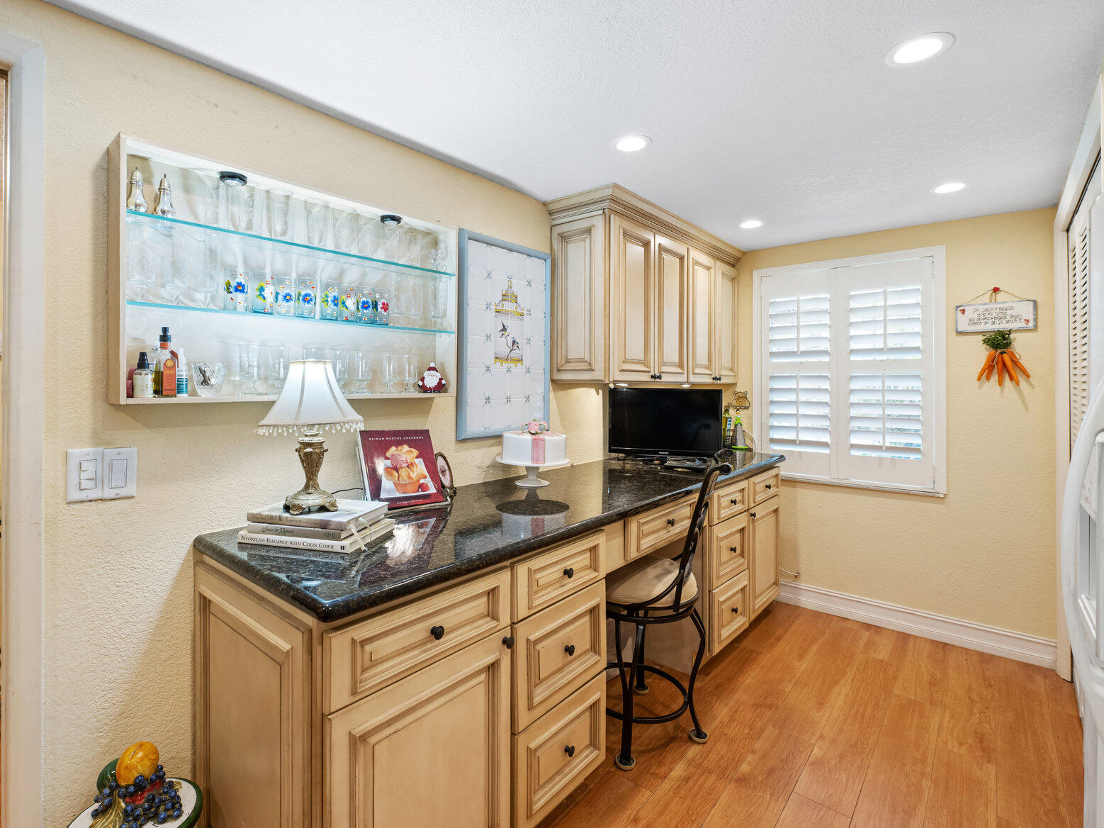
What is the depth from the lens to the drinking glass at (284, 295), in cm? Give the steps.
Opposite edges: (284, 275), (284, 315)
True size parallel to the image plane ≈ 11.9 cm
Size in the image = 315 − 275 = 40 px
Focal length ≈ 530 px
Distance = focal length × true size ÷ size in the image = 530 × 11.9 ÷ 40 = 157.7 cm
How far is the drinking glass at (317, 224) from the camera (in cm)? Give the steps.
Opposite edges: (317, 202), (317, 247)
True size parallel to the image plane ≈ 14.1 cm
Size in the image = 247 − 202 = 45 px
Distance = focal length × true size ÷ size in the image = 530 × 14.1 ÷ 45 = 166.1 cm
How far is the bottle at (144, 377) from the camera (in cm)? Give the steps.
Opposite edges: (143, 351), (143, 398)
True size parallel to the image plane ≈ 11.5 cm
Size in the image = 398 − 351 = 47 px
Distance = focal length × true size ÷ size in the image = 530 × 11.5 ÷ 47 = 129.7 cm
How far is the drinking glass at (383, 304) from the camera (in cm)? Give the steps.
Opposite edges: (382, 288), (382, 325)
True size parallel to the image plane ≈ 12.2 cm
Size in the image = 325 − 288 = 37 px
Distance = focal length × true size ÷ size in the image = 530 × 12.2 ÷ 37 = 174.8 cm
